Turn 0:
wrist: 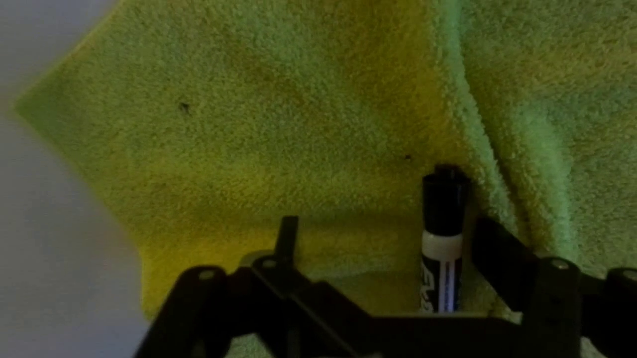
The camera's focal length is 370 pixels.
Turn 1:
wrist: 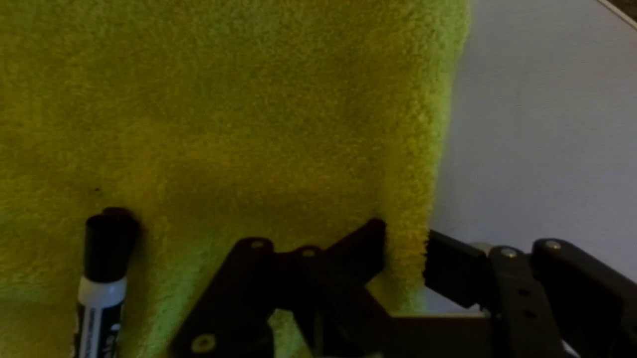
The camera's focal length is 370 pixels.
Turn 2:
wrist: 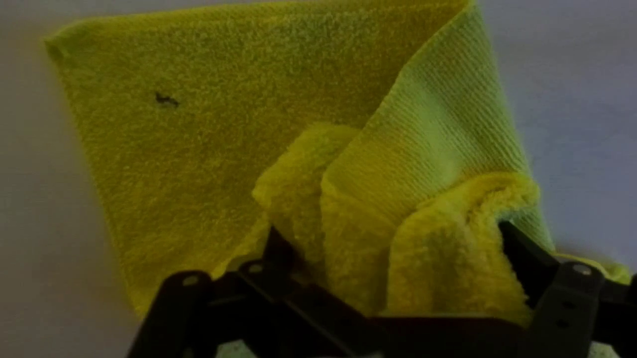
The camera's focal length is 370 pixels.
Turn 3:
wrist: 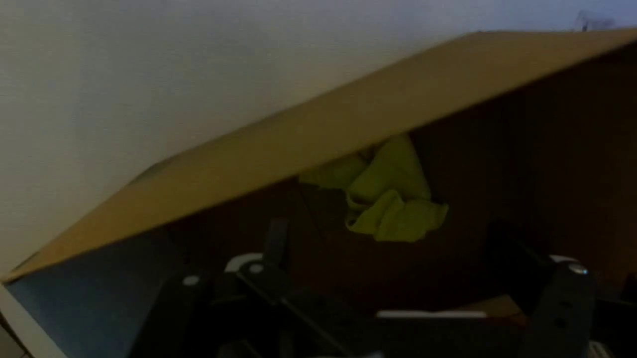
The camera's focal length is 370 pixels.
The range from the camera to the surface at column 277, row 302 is 3.7 inches.
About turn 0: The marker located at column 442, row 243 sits 6.2 inches from the camera.
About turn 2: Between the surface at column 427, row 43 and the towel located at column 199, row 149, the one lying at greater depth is the towel located at column 199, row 149.
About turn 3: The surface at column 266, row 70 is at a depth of 18.2 inches.
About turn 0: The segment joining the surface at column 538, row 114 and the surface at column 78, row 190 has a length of 9.3 inches.
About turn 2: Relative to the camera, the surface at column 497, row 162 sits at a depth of 5.5 inches.
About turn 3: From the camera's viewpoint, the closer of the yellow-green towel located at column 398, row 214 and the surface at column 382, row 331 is the surface at column 382, row 331.
